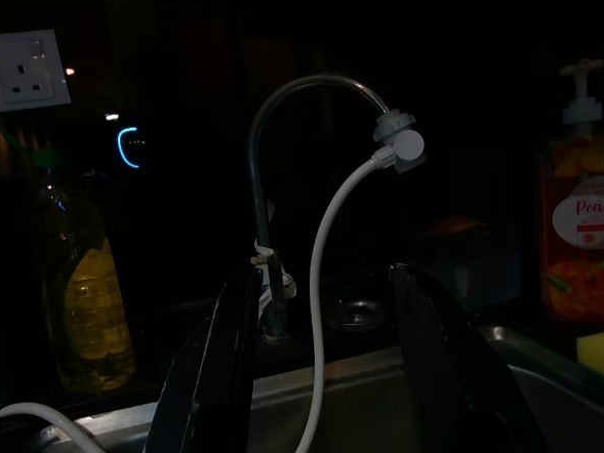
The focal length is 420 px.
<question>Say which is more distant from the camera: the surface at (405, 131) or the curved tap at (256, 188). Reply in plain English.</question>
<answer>Checking the surface at (405, 131) against the curved tap at (256, 188), the farther from the camera turns out to be the curved tap at (256, 188).</answer>
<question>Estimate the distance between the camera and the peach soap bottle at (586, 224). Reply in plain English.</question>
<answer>The peach soap bottle at (586, 224) lies at roughly 0.425 meters from the camera.</answer>
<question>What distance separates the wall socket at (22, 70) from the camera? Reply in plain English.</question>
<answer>Measured from the camera, the wall socket at (22, 70) is 0.443 meters away.</answer>
